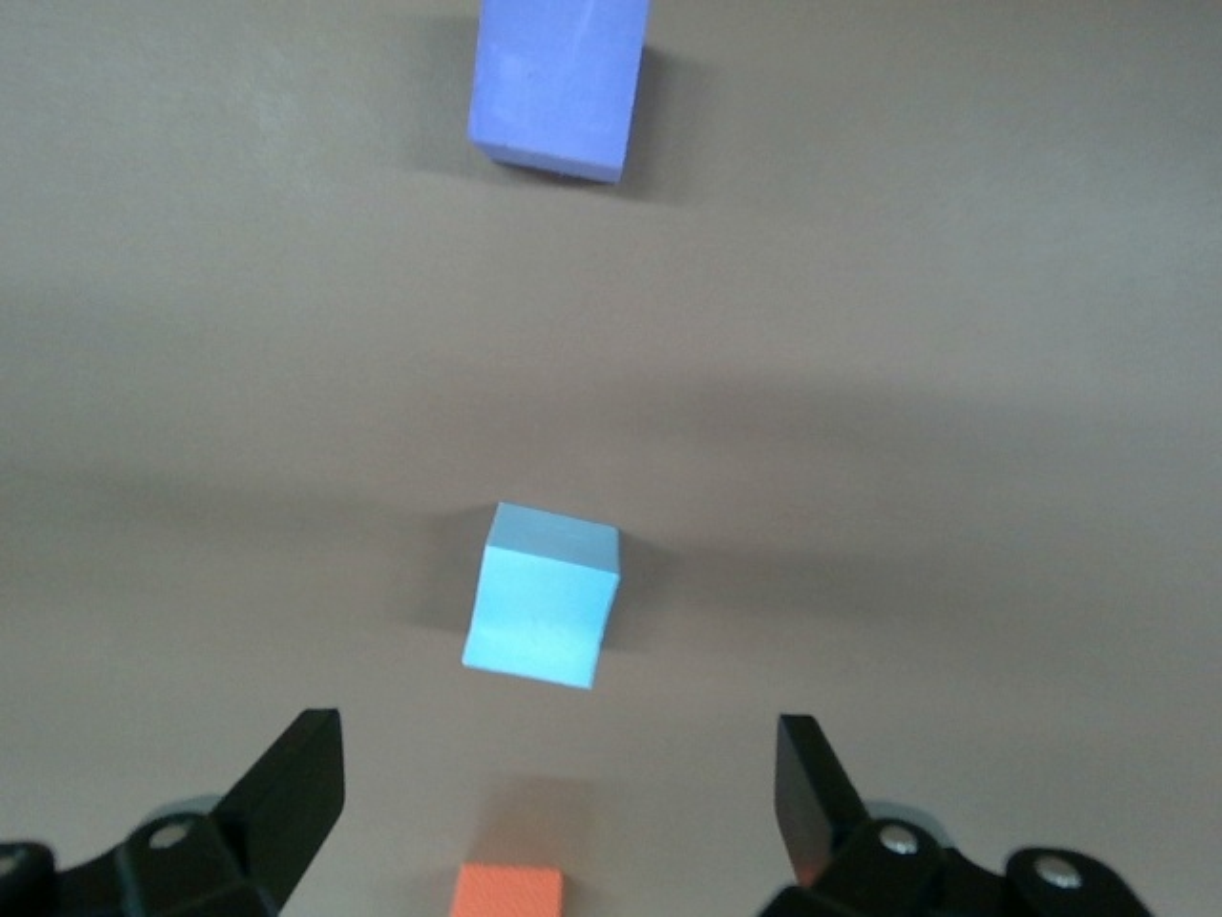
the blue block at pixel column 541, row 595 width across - 0.06 m.
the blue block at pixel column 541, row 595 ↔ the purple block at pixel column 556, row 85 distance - 0.21 m.
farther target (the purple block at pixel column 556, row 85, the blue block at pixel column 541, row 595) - The blue block.
